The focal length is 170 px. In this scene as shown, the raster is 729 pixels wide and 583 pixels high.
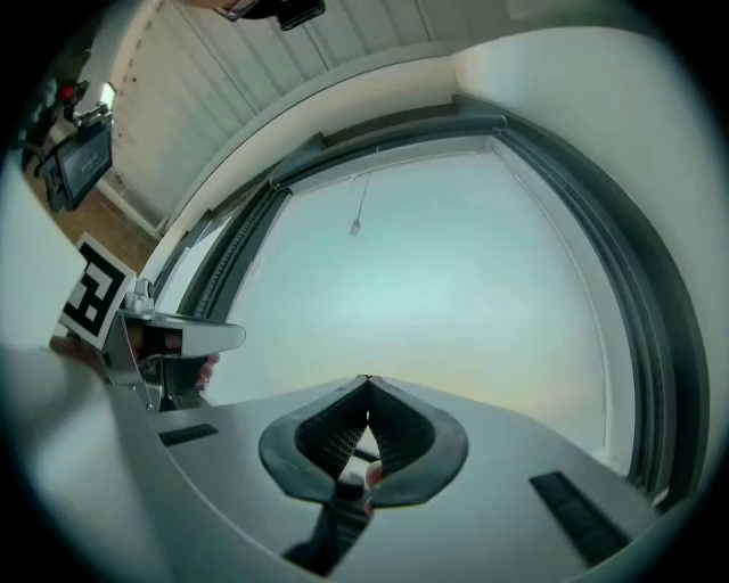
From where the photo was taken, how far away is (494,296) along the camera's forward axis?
0.650 feet

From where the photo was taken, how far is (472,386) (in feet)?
0.523

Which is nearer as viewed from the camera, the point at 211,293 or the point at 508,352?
the point at 508,352

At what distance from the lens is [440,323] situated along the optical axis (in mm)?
207

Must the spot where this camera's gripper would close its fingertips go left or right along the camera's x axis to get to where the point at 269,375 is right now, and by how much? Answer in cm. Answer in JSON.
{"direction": "left", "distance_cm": 16.2}

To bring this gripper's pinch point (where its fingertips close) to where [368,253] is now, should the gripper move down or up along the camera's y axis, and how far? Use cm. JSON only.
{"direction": "up", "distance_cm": 12.5}

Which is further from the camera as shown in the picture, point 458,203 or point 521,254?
point 458,203

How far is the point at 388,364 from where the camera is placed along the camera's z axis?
0.670 ft

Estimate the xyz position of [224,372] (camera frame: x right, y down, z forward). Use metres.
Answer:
(-0.319, 0.181, 0.296)

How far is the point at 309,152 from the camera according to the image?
808mm

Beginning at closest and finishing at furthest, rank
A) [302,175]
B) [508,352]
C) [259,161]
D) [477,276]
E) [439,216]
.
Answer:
1. [508,352]
2. [477,276]
3. [439,216]
4. [302,175]
5. [259,161]

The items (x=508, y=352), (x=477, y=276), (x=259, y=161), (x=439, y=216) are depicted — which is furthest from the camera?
(x=259, y=161)

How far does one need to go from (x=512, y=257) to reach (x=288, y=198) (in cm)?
75.1

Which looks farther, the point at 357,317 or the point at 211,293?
the point at 211,293

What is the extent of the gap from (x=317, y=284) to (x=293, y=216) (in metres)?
0.345

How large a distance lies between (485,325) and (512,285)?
74mm

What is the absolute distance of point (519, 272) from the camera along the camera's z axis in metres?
0.200

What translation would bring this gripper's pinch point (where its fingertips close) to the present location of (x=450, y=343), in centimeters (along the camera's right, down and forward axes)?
(10.7, 0.9, 8.5)

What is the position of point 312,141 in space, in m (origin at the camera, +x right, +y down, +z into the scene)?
(-0.348, -0.951, 0.848)

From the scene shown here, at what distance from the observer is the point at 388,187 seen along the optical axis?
41.4 cm

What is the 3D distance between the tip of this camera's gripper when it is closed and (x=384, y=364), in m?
0.110

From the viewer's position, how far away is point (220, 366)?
312 millimetres

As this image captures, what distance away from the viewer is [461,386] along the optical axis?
0.537ft

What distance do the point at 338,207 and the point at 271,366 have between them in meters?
0.409

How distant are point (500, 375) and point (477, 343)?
4.6 cm

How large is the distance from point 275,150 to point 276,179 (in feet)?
2.893

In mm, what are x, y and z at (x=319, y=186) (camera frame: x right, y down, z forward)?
(-185, -408, 585)
